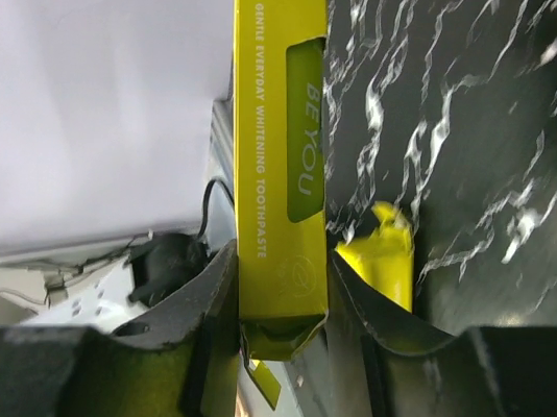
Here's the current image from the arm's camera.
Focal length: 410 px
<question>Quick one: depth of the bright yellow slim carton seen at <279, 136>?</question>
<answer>13.3 cm.</answer>
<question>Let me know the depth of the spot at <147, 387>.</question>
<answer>4.9 cm.</answer>
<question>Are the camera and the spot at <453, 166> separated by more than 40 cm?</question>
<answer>No.</answer>
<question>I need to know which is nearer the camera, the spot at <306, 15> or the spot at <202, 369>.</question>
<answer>The spot at <202, 369>.</answer>
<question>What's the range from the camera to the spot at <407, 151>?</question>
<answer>24.4 cm.</answer>
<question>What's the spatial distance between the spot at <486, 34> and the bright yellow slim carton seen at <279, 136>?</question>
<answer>12.2 cm.</answer>
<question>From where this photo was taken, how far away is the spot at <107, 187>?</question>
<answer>71.5 cm.</answer>
